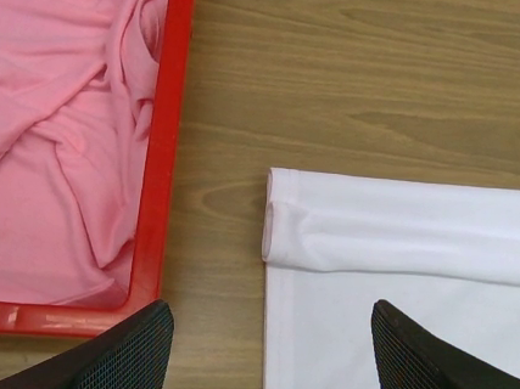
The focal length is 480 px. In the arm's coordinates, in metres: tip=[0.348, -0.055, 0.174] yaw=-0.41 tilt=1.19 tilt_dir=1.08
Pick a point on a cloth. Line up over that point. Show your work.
Cloth: pixel (27, 52)
Where the gripper would land: (232, 356)
Offset right in the picture ≈ -0.142 m
Offset up in the picture ≈ 0.193 m
Picture right, in the arm's axes = (cos(yaw), sin(yaw)) = (cos(-0.41), sin(-0.41)) = (0.917, -0.399)
Picture up, in the arm's axes = (-sin(yaw), cos(yaw)) = (0.399, 0.917)
Move = offset right * picture right + offset up * picture up = -0.142 * (0.917, -0.399) + 0.193 * (0.399, 0.917) = (-0.053, 0.234) m
New position = tip + move = (0.348, -0.055) + (-0.053, 0.234) = (0.295, 0.179) m
Distance to move = sqrt((-0.053)^2 + 0.234^2) = 0.240 m
Already lined up (within 0.02 m)? 0.240 >= 0.02, so no
